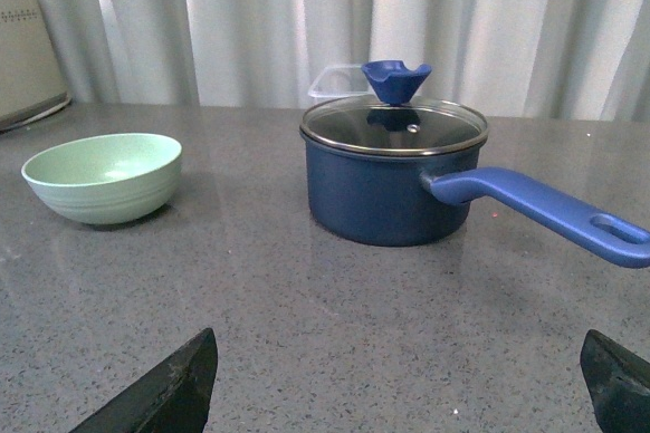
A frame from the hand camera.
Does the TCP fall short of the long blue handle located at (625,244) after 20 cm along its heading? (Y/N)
N
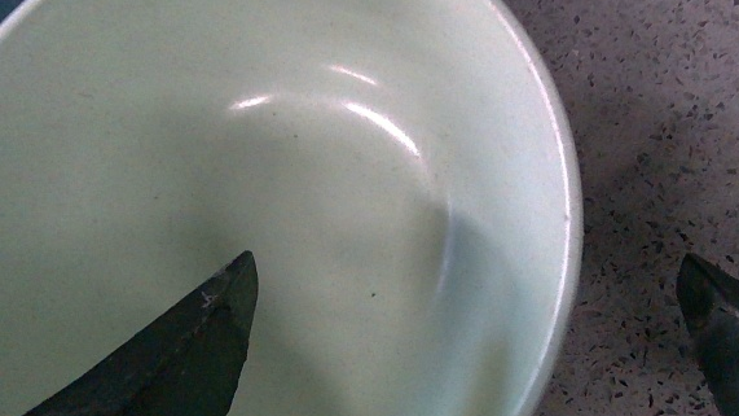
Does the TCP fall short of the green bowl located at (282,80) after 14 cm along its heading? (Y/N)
N
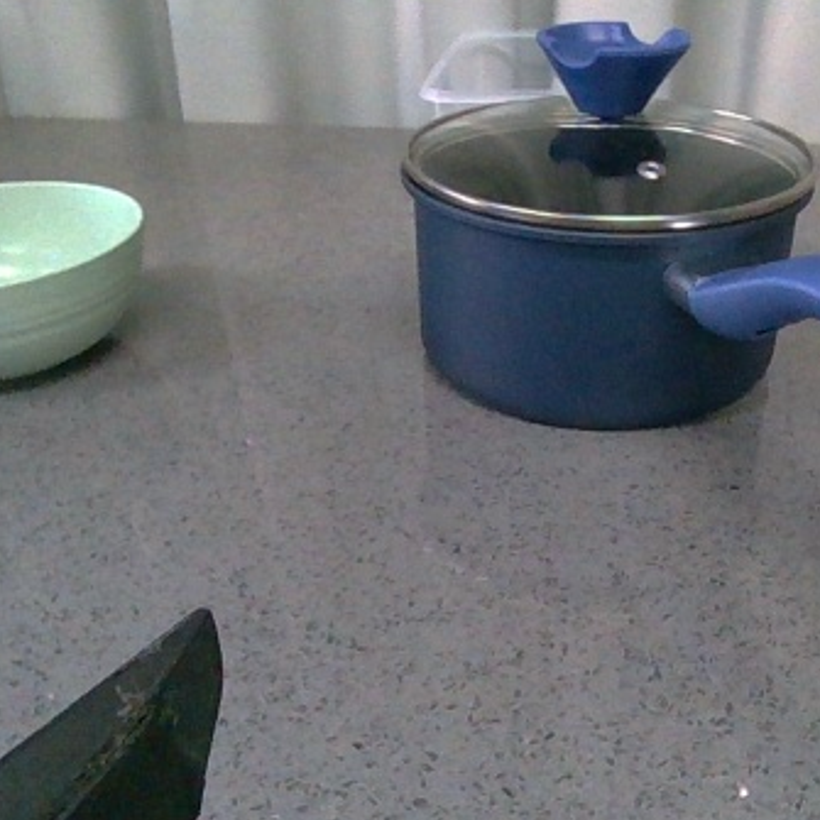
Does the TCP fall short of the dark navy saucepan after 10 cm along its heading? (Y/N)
Y
